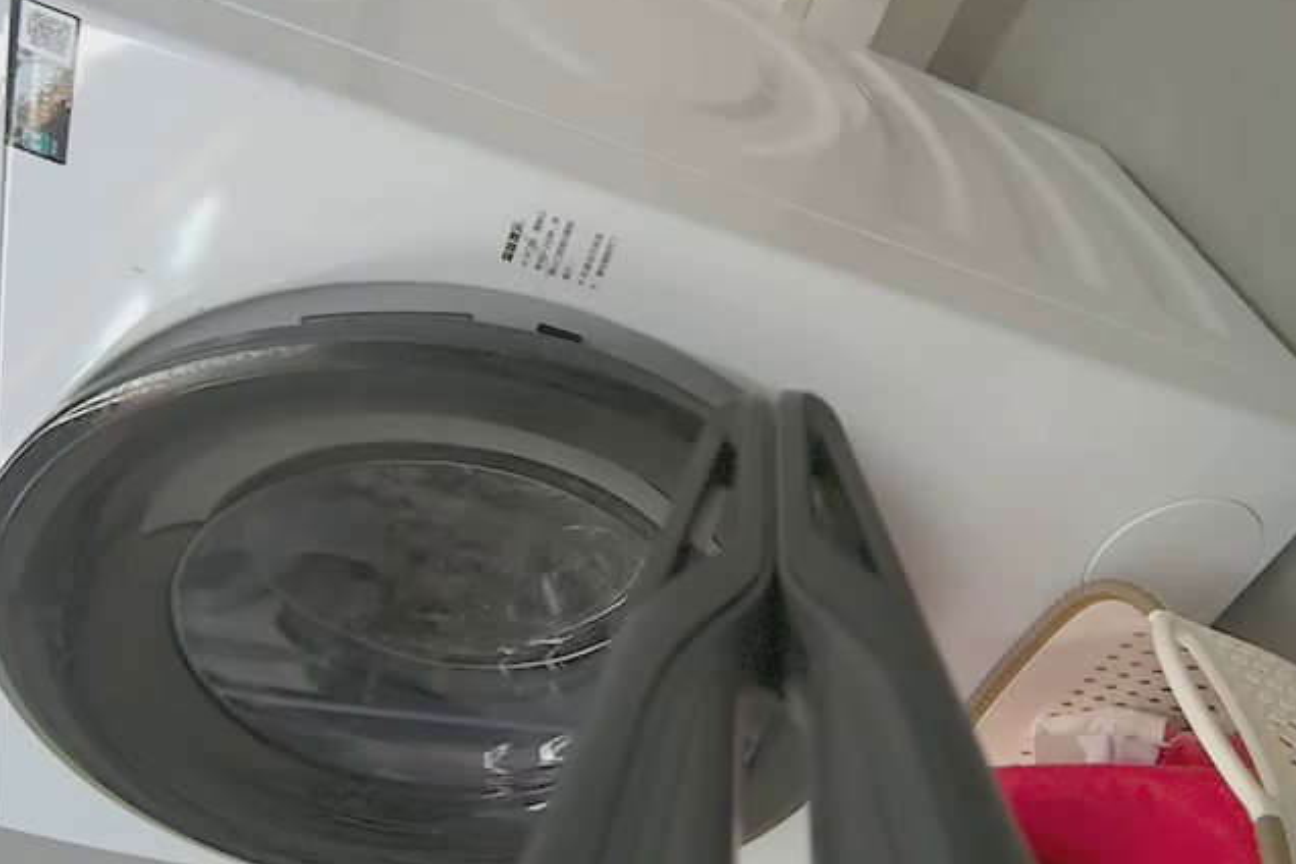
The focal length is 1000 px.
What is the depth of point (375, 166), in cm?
42.2
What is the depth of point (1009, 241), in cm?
59.1
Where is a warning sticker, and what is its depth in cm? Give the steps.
Location: (49, 31)
Edge pixels: (36, 154), (47, 8)
Span in the image = √((47 − 36)² + (154 − 8)²) = 146 px
Actual span ≈ 6.1 cm
Distance from the camera = focal length × actual span ÷ span in the image = 1000 × 6.1 ÷ 146 = 41.8 cm
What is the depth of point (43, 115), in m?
0.403
